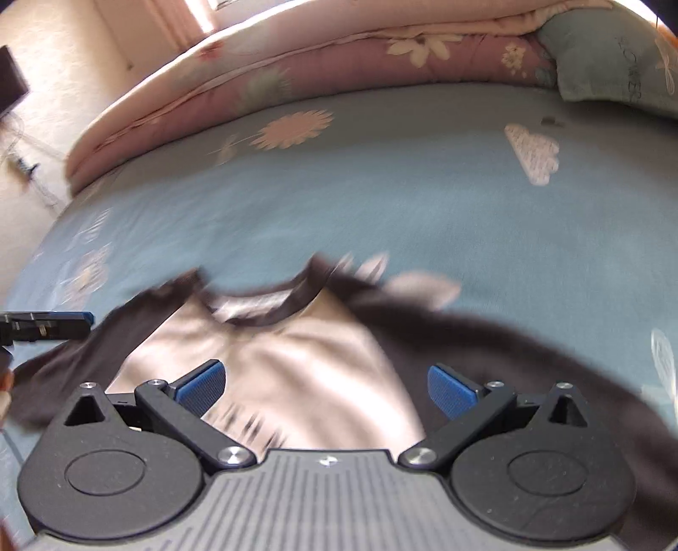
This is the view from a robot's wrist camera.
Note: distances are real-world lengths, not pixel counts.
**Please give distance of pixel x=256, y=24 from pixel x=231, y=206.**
Estimated: 17.7 in.

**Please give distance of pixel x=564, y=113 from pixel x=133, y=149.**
Estimated: 42.9 in.

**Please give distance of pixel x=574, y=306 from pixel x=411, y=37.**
Estimated: 22.4 in.

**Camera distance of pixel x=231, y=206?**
Depth: 16.5 in.

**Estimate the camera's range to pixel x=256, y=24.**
Maybe 18.8 in.

